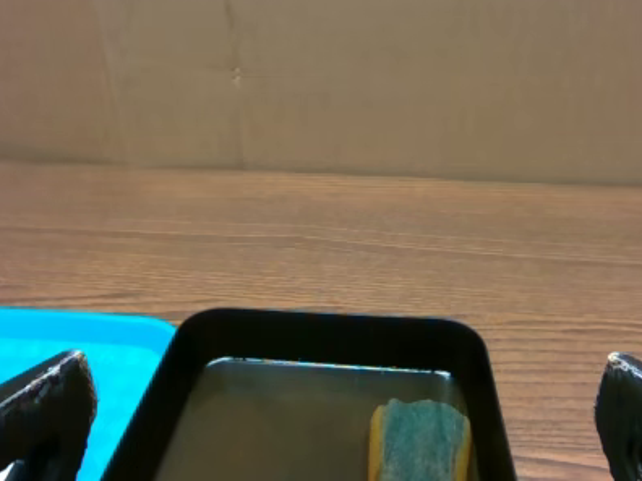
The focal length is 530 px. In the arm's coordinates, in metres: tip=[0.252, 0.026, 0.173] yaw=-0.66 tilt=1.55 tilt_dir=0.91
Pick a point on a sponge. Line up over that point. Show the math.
Sponge: pixel (420, 429)
Spot straight below the gripper: below the image
Error right in the image ≈ 0.041 m
Error up in the image ≈ 0.117 m
Image right, in the arm's axes = (cos(yaw), sin(yaw)) = (cos(-0.66), sin(-0.66)) = (0.790, -0.613)
Image up, in the arm's axes = (-sin(yaw), cos(yaw)) = (0.613, 0.790)
Move = error right × image right + error up × image up = 0.041 × (0.790, -0.613) + 0.117 × (0.613, 0.790) = (0.104, 0.067) m
New position = tip + move = (0.252, 0.026) + (0.104, 0.067) = (0.356, 0.093) m
Distance to move = √(0.104² + 0.067²) = 0.124 m
Lined up already (within 0.02 m)? 0.124 ≥ 0.02, so no
